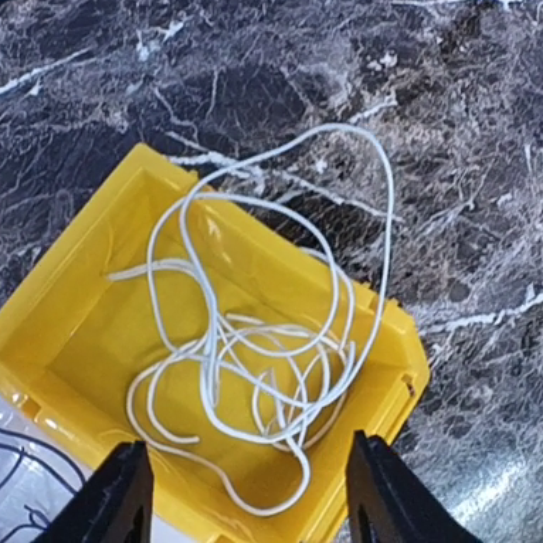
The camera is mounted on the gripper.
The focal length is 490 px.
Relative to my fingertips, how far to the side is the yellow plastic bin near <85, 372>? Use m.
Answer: left 0.085 m
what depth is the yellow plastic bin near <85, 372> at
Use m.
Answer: 0.239 m
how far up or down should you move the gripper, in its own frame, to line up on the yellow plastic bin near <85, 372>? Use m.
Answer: down 0.091 m
